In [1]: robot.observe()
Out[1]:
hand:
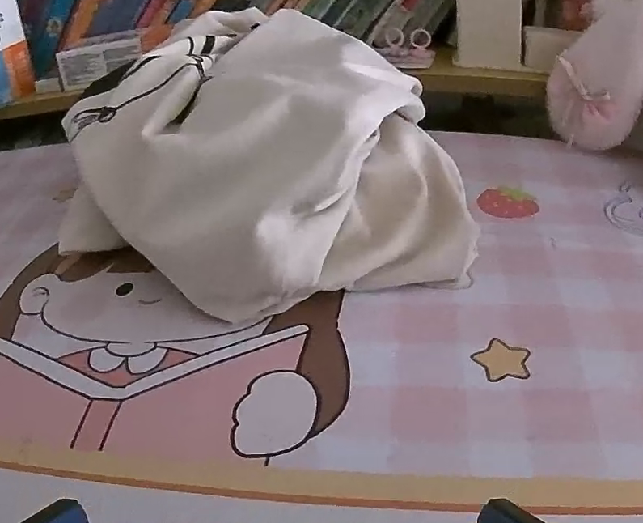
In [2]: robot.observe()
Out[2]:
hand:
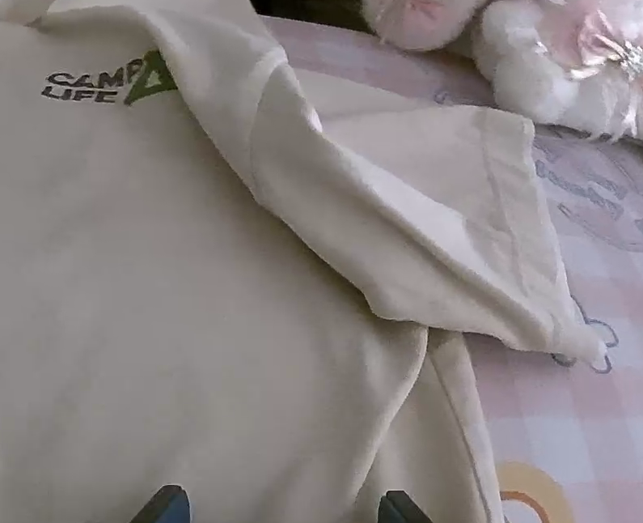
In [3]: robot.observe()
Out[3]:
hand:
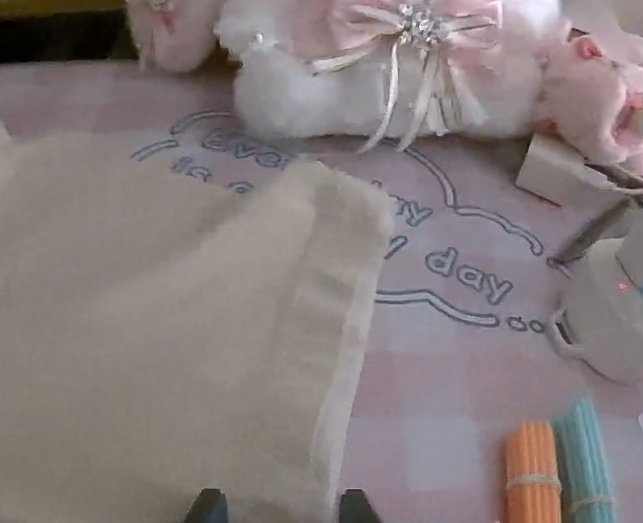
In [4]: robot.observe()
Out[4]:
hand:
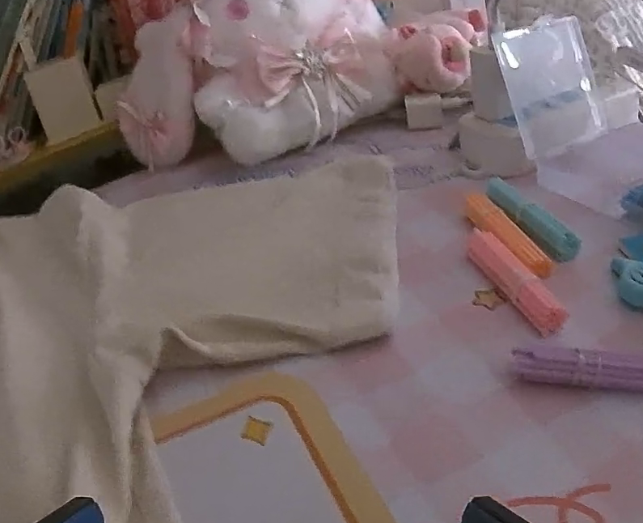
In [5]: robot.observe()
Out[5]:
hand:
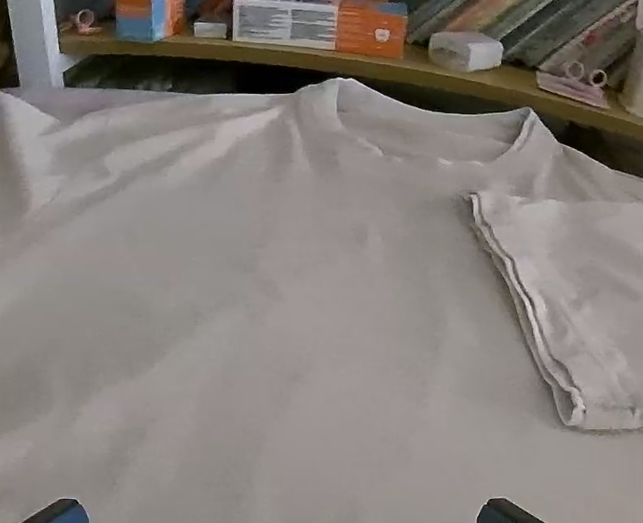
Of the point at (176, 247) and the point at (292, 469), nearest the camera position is the point at (292, 469).
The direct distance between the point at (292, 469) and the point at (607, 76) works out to 19.1 in.
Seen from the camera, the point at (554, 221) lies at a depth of 14.1 in.
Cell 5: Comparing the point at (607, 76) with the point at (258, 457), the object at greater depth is the point at (607, 76).
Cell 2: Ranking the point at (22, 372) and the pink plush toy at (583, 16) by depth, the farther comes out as the pink plush toy at (583, 16).
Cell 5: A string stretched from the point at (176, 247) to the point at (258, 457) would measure 5.3 in.
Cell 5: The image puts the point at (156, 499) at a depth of 7.4 in.
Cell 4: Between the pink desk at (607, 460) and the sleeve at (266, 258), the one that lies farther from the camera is the sleeve.
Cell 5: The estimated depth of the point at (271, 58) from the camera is 19.3 in.
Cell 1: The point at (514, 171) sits 15.2 in from the camera.
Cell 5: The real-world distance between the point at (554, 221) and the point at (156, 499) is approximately 11.2 in.
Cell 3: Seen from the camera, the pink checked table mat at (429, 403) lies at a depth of 7.7 in.
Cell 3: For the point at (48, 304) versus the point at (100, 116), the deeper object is the point at (100, 116).
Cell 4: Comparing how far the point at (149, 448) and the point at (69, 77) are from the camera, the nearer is the point at (149, 448).
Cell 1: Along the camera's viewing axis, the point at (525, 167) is 15.3 in out.
